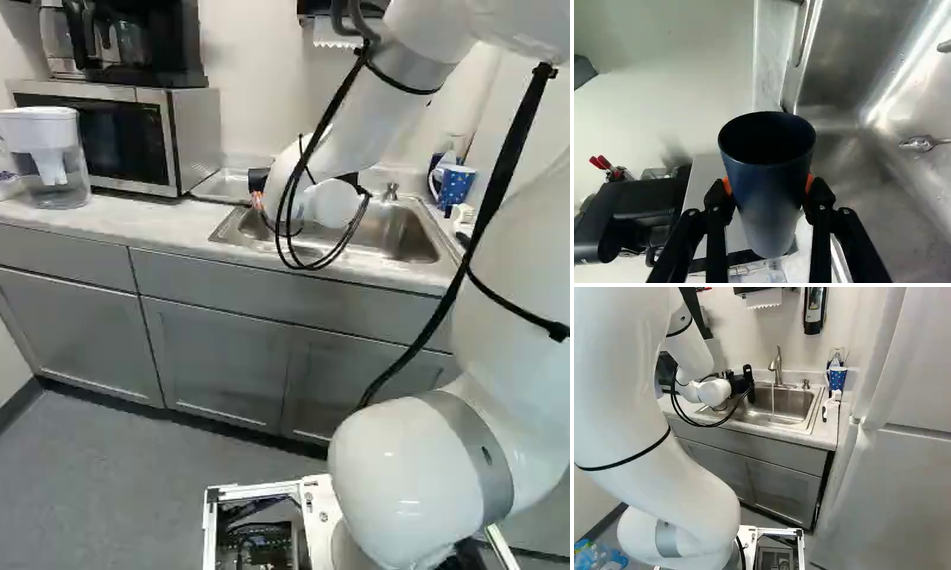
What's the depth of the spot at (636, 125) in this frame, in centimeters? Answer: 49.8
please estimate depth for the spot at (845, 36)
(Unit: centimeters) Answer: 25.7
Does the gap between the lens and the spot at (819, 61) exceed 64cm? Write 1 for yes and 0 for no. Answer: 0
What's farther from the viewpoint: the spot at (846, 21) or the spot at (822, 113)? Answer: spot at (822, 113)
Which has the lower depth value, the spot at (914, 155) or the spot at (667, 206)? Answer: spot at (914, 155)
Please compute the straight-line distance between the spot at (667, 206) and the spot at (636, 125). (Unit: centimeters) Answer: 31.1
